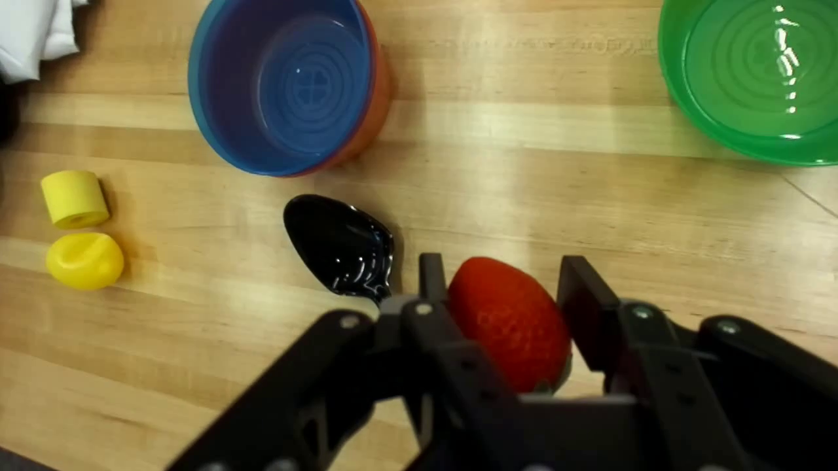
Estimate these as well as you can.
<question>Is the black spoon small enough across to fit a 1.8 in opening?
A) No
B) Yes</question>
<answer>A</answer>
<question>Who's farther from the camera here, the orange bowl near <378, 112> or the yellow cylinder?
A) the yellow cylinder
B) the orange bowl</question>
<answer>A</answer>
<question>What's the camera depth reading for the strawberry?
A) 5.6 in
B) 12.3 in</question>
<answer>A</answer>
